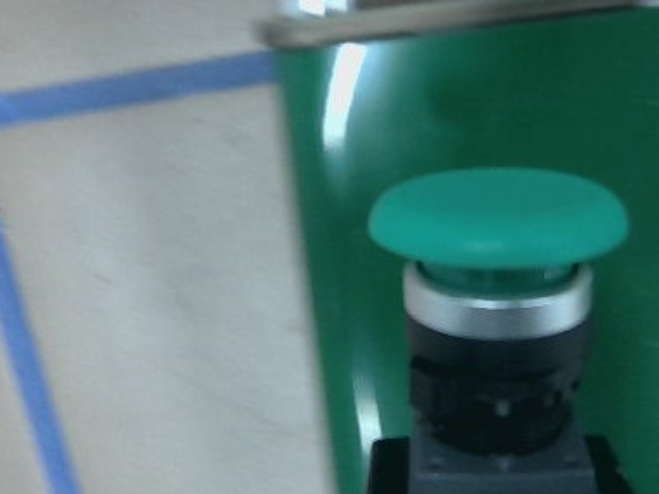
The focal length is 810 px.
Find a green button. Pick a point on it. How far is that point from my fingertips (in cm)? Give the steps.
Where the fingertips would meet: at (487, 487), depth: about 16.0 cm
Green button: at (473, 220), depth: about 12.9 cm
Forward = object depth - fingertip depth = 12.9 - 16.0 = -3.1 cm
Right of the fingertips: about -0.5 cm
Down from the fingertips: about -5.4 cm
Straight-line distance = sqrt(forward^2 + right^2 + down^2) = sqrt((-3.1)^2 + (-0.5)^2 + (-5.4)^2) = 6.2 cm
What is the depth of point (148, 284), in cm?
25.9
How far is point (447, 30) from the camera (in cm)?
17.0
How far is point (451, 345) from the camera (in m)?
0.126
